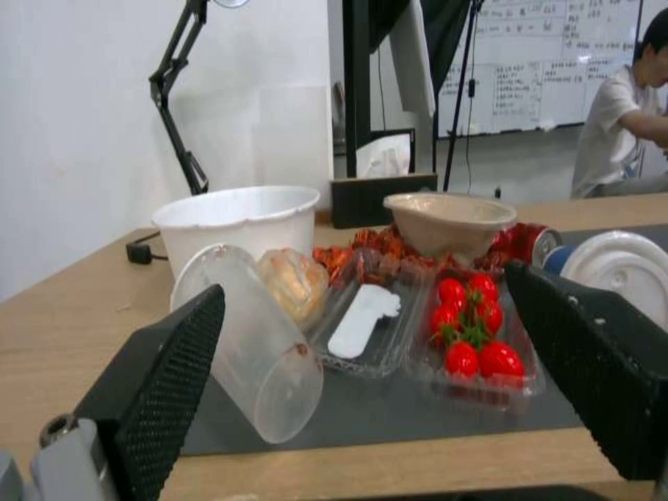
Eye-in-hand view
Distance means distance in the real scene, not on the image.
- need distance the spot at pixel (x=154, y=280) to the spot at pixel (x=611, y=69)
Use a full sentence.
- The straight-line distance between the spot at pixel (x=154, y=280) and the spot at pixel (x=611, y=69) is 319.6 cm.
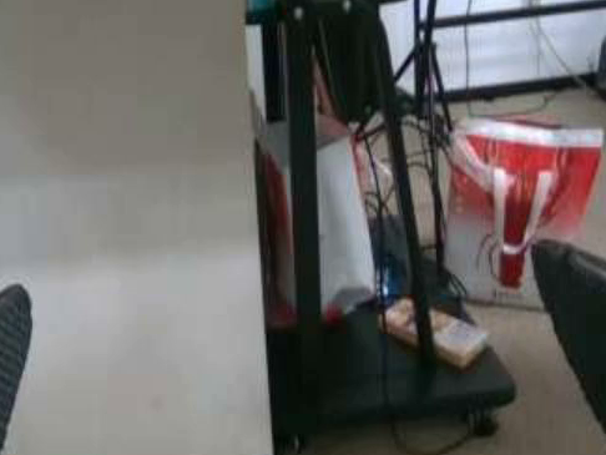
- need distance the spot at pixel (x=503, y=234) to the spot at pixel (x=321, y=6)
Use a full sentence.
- The straight-line distance between the spot at pixel (x=503, y=234) and the spot at pixel (x=321, y=6) is 67.3 cm.
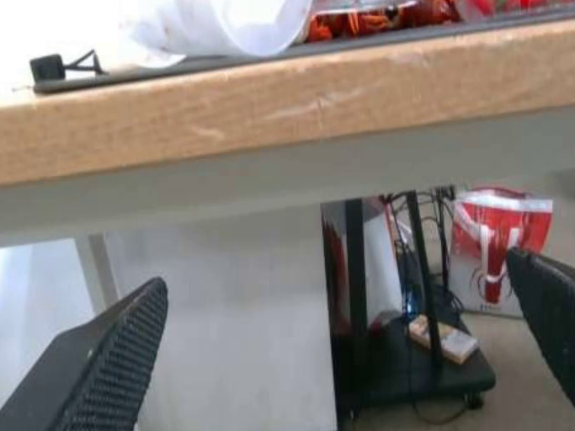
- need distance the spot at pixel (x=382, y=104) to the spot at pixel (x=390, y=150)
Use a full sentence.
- The straight-line distance between the spot at pixel (x=382, y=104) and the spot at pixel (x=390, y=150) is 1.8 cm.
